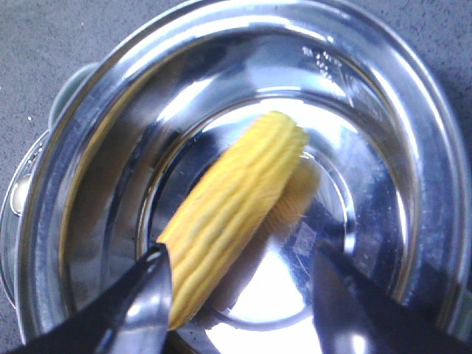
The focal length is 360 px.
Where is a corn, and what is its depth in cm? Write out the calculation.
Position in the image: (212, 226)
Endpoints: (188, 194), (250, 238)
Apparent span = sqrt((250 - 188)^2 + (238 - 194)^2) = 76 px
Physical span: about 4.7 cm
Depth = focal length * physical span / apparent span = 360 * 4.7 / 76 = 22.3 cm
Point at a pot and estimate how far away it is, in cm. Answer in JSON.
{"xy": [175, 94], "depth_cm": 24.5}
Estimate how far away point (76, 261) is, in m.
0.222
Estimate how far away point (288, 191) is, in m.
0.239
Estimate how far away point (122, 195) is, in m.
0.256
